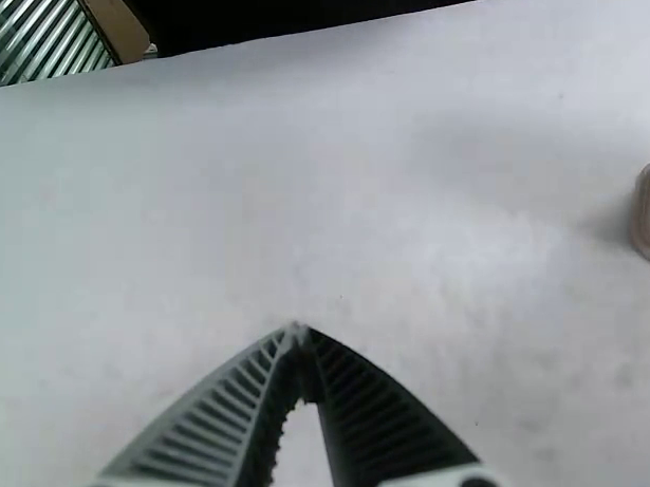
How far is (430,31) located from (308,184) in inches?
7.61

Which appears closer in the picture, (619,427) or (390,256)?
(619,427)

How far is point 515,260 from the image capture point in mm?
235

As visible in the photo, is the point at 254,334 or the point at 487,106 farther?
the point at 487,106

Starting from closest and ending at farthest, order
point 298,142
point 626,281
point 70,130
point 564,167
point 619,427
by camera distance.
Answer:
point 619,427
point 626,281
point 564,167
point 298,142
point 70,130

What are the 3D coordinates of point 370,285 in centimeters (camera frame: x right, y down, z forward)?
(2.3, 2.1, 24.1)

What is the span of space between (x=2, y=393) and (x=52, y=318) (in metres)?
0.044

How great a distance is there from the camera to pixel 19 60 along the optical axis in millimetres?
802

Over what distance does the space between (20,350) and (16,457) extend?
2.38 inches

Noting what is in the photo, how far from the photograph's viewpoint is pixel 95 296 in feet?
0.891

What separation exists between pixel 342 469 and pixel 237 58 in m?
0.406

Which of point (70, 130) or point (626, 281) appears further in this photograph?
point (70, 130)

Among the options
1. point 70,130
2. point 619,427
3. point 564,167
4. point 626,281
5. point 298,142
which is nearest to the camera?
point 619,427

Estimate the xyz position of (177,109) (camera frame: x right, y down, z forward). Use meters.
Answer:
(-0.120, -0.109, 0.390)

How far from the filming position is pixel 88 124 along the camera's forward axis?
15.72 inches

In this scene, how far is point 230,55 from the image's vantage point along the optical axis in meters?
0.434

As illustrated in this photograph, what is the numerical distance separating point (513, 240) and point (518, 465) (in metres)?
0.108

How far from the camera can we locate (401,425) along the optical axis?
0.094 m

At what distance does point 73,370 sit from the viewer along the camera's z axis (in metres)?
0.243

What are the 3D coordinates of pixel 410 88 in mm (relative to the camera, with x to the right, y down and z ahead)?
(62, -112, 346)

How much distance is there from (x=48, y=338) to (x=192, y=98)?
8.77 inches

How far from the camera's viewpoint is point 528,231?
0.799 ft

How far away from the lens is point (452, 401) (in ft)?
0.647
